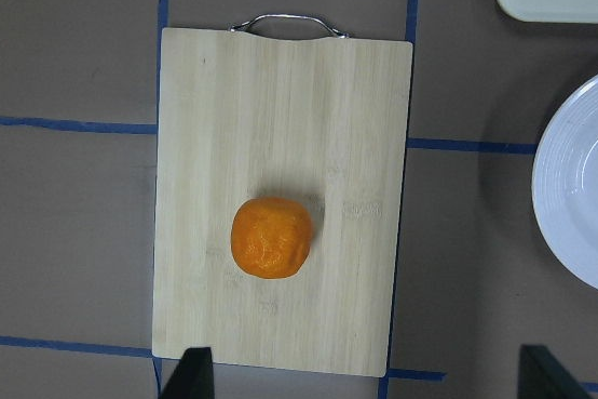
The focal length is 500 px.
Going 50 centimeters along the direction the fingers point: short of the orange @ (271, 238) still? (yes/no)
No.
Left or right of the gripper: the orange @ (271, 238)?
Left, no doubt.
